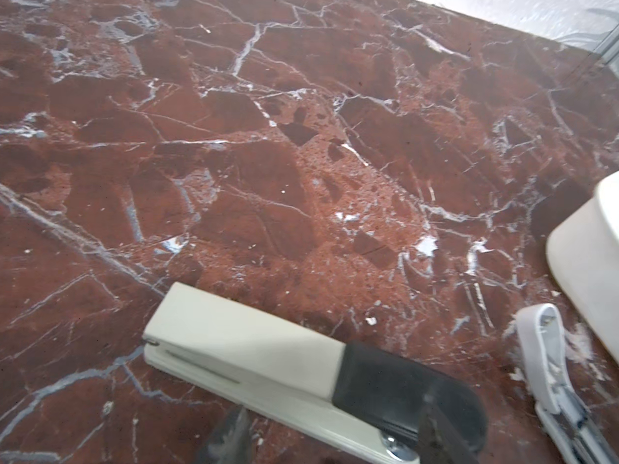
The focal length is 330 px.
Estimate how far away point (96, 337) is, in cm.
15.7
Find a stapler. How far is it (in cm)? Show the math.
Location: (350, 394)
Edges: (155, 311), (480, 449)
Apparent size = √((480 - 155)² + (449 - 311)²) = 353 px
True size ≈ 14.0 cm
Distance = focal length · true size / apparent size = 330 · 14.0 / 353 = 13.1 cm
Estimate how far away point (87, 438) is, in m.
0.139
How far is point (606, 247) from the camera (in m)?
0.233
